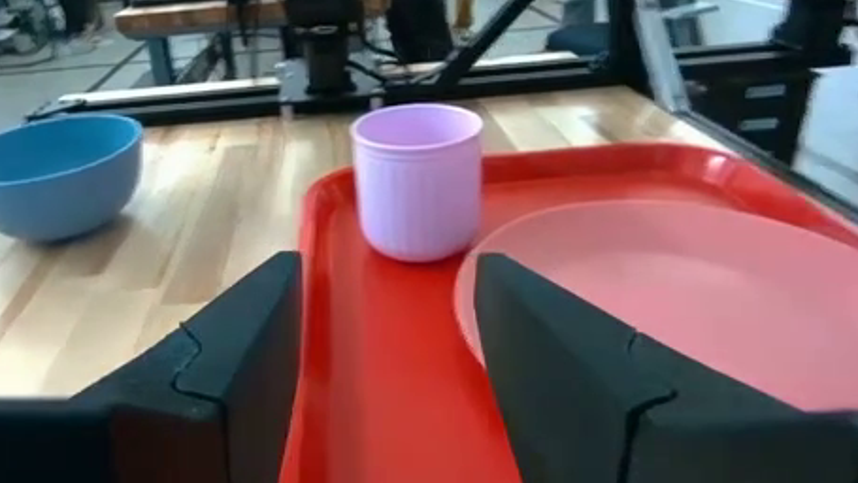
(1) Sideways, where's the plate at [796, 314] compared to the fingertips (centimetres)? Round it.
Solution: 24cm to the right
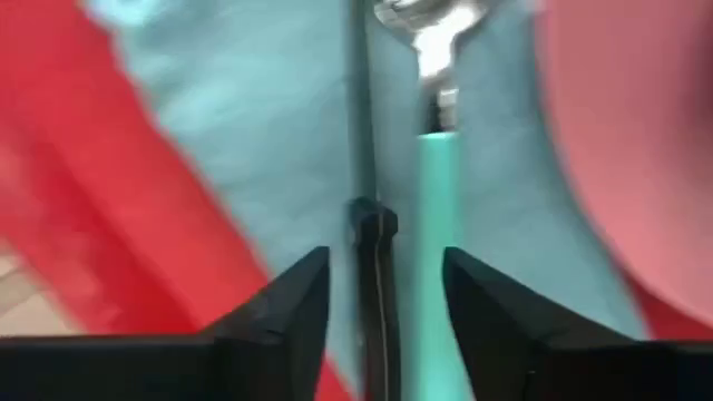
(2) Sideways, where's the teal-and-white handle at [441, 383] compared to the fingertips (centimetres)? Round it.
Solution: 2cm to the right
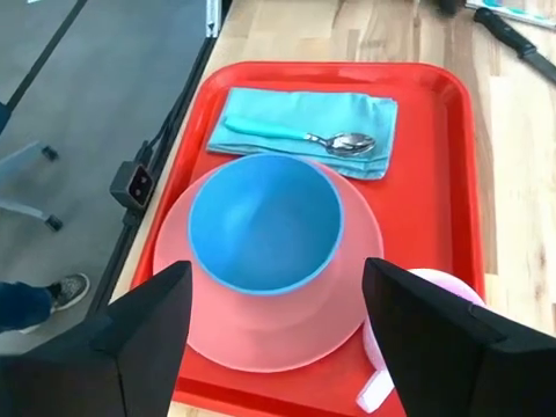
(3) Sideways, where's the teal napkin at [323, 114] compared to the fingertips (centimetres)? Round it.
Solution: 10cm to the right
